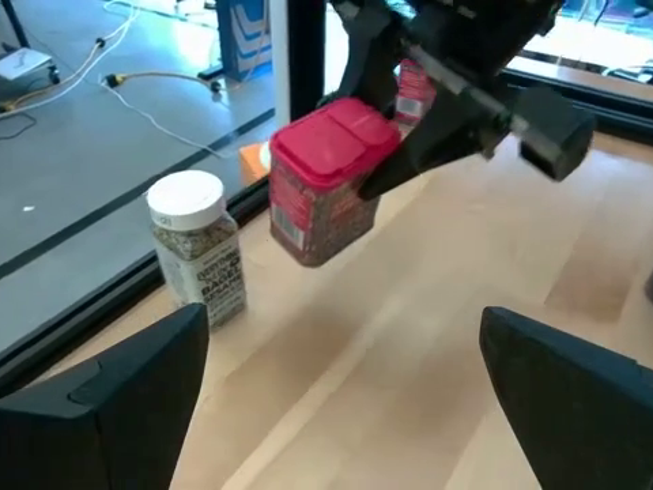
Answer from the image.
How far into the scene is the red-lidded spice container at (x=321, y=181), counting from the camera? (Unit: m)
0.218 m.
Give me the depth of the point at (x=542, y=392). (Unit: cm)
8.5 cm.
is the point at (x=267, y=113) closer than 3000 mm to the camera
Yes.
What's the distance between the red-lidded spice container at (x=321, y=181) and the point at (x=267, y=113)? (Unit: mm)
2357 mm.
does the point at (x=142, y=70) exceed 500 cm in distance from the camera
No.
